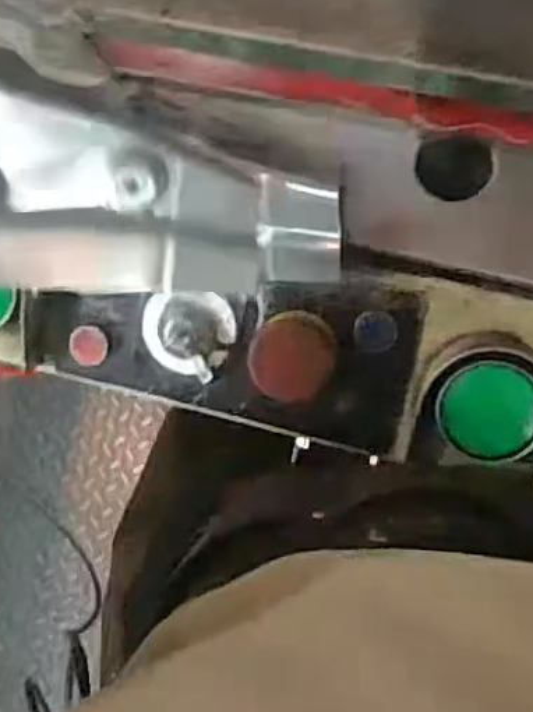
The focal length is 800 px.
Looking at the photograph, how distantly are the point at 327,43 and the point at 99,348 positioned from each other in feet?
0.923

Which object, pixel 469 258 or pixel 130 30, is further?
pixel 469 258

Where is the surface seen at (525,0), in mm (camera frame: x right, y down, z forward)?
(127, -174, 380)

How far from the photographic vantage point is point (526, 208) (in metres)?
0.519

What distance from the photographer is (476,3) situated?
0.385 metres

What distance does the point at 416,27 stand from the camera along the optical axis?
394mm

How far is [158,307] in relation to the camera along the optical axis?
1.860 feet

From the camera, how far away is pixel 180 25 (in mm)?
417

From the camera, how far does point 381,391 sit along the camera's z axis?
22.35 inches

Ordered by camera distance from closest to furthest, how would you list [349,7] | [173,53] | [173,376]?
1. [349,7]
2. [173,53]
3. [173,376]

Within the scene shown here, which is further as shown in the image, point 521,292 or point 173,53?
point 521,292

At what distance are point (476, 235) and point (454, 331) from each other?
66mm

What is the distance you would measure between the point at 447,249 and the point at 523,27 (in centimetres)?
17.2

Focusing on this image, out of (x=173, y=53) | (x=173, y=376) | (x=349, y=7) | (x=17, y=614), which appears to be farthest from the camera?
(x=17, y=614)

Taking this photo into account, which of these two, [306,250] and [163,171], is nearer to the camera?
[163,171]

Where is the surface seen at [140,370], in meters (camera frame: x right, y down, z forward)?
(-0.094, 0.011, 0.594)

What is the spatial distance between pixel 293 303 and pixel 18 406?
96.5 cm

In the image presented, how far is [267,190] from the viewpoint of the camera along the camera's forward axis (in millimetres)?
509

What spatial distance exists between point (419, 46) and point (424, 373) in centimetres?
22.7

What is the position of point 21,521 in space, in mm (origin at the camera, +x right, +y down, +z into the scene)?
(-415, 279, 1373)

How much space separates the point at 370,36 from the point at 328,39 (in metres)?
0.023

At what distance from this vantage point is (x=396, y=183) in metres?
0.528

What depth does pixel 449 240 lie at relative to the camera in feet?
1.740
